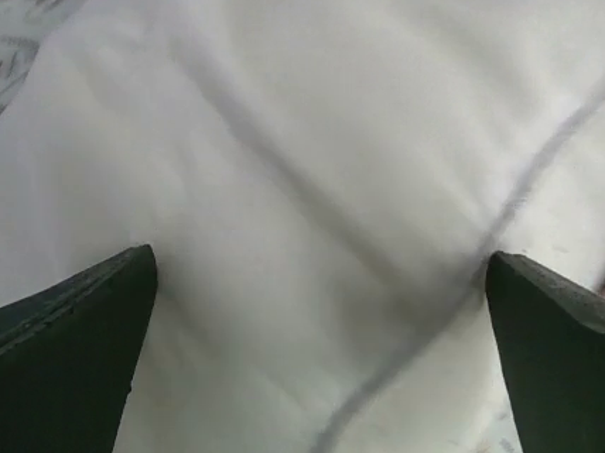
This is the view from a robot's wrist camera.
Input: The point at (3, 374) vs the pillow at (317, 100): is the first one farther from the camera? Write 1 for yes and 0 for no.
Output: 0
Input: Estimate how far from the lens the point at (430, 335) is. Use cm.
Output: ~15.4 cm
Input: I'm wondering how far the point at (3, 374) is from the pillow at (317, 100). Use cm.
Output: ~9.1 cm
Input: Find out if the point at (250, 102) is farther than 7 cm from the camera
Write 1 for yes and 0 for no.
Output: 1
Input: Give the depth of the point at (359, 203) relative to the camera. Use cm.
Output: ~14.6 cm
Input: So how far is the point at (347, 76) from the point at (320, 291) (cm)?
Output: ~5.3 cm
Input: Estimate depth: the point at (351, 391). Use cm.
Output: ~15.5 cm
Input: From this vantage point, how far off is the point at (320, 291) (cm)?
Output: ~15.1 cm
